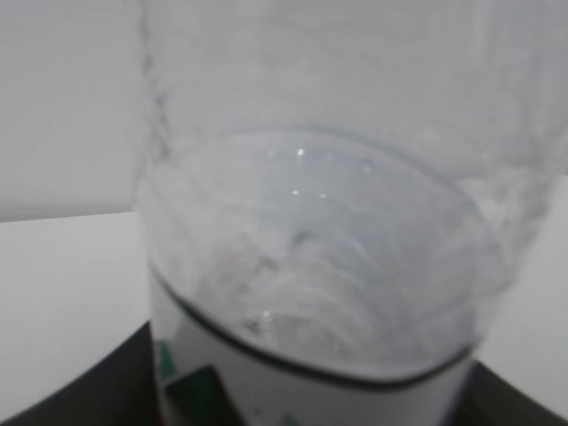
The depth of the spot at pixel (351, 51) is 319 mm.
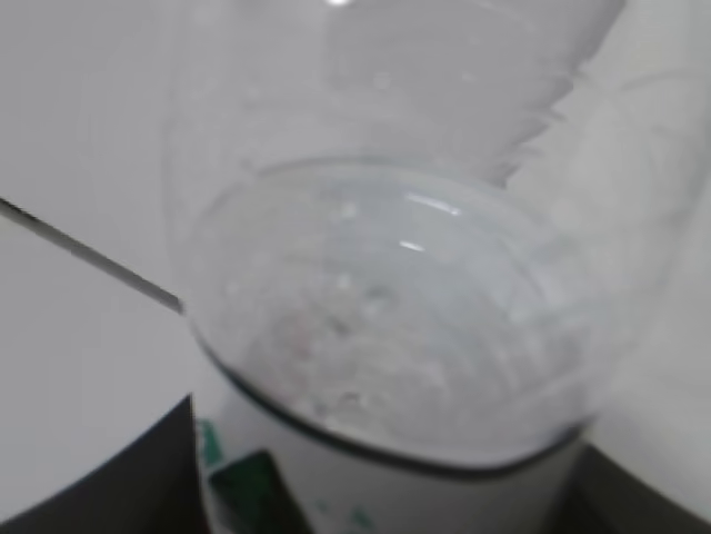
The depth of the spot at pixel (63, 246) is 305 mm.
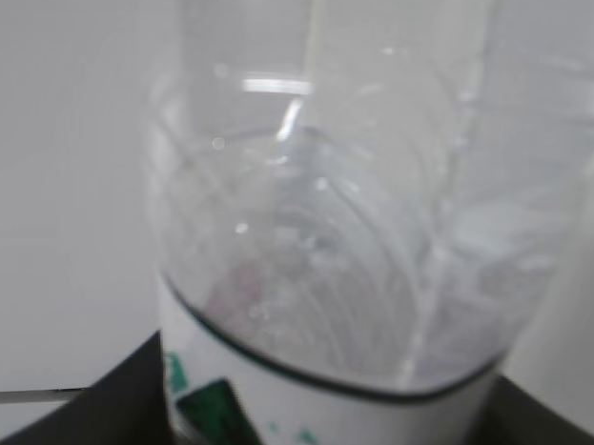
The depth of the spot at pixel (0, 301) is 299 mm.
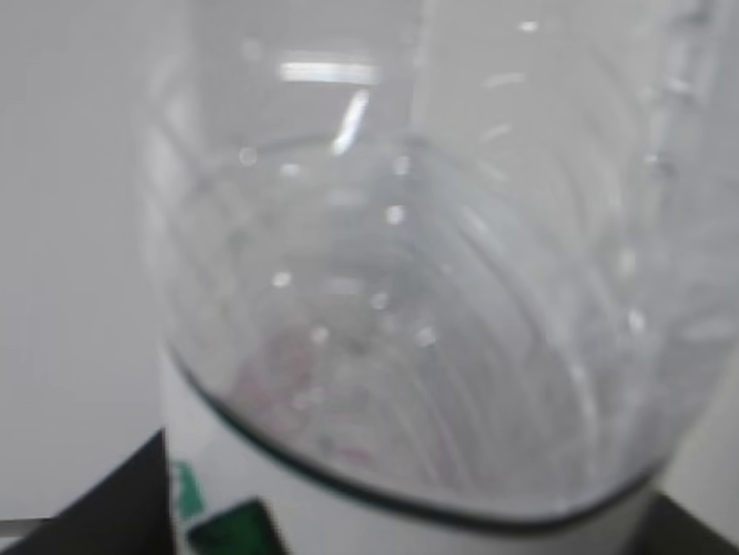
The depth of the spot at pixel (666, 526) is 83 mm.
